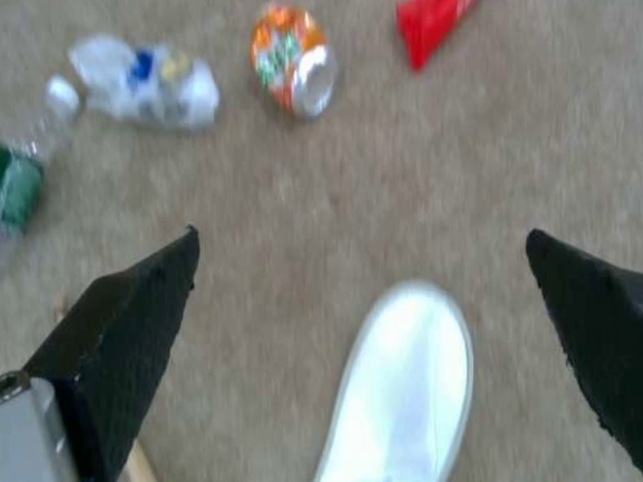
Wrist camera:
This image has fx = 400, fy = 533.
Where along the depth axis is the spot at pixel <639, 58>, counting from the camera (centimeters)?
Somewhere near 46.8 cm.

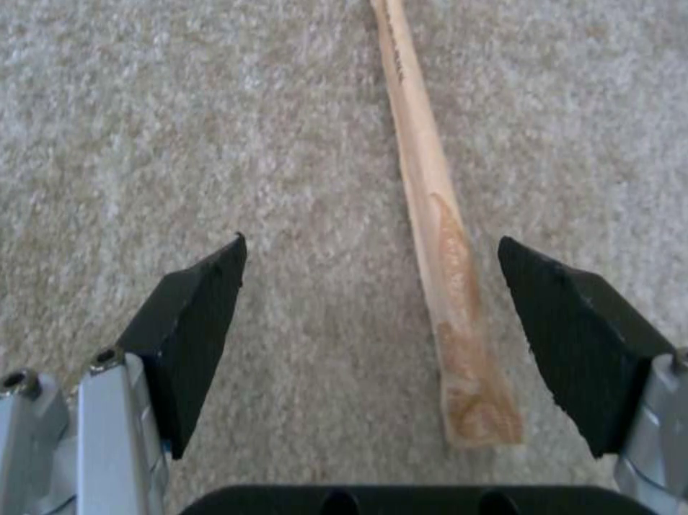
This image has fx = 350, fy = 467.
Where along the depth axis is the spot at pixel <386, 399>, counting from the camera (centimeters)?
Somewhere near 11.4 cm.

